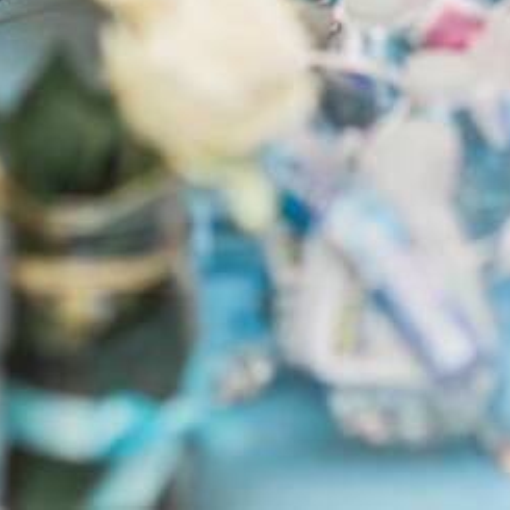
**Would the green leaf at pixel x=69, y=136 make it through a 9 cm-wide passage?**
yes

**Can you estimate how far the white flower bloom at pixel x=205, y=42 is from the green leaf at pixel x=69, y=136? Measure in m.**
0.062 m

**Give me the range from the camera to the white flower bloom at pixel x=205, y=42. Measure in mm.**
1113 mm

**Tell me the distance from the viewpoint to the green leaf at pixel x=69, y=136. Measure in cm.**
113.5 cm

